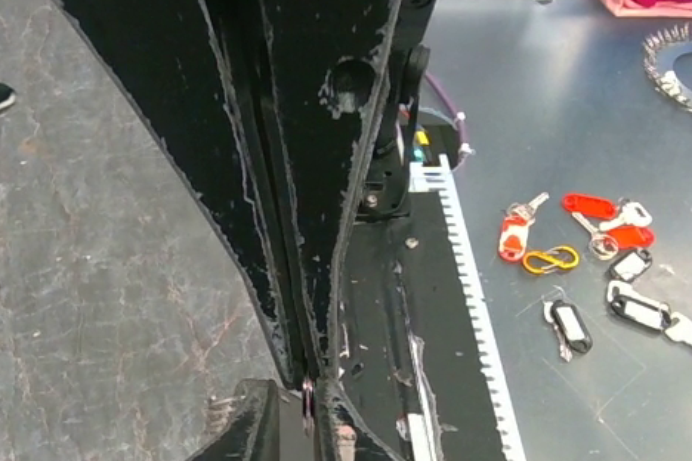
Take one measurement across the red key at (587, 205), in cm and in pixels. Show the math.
Actual size ~ 4.9 cm
Opposite edges: (563, 201), (617, 212)
Size in the image = sqrt((617 - 563)**2 + (212 - 201)**2) = 55 px
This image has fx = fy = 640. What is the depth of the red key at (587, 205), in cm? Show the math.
Depth = focal length * actual size / size in the image = 640 * 4.9 / 55 = 57.0 cm
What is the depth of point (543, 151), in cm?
62.5
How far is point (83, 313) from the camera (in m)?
0.502
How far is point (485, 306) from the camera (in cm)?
52.1
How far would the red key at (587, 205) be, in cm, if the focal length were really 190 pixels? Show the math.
Depth = focal length * actual size / size in the image = 190 * 4.9 / 55 = 16.9 cm
